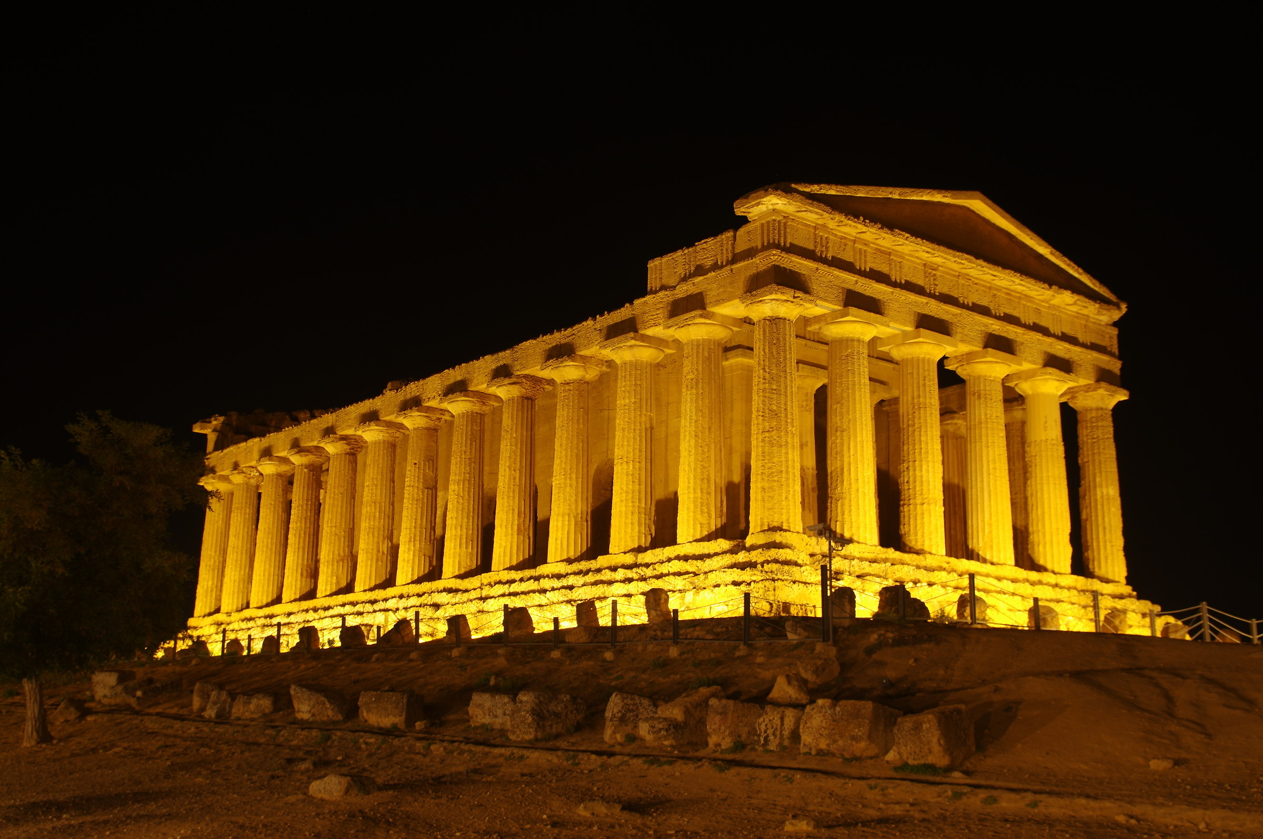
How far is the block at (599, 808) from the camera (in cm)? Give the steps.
Edges: (576, 808), (623, 808)
Real size ≈ 41.1 cm
Apparent size = 623 - 576 = 47 px
Focal length ≈ 1360 px
Depth = focal length · real size / apparent size = 1360 · 41.1 / 47 = 1189.3 cm
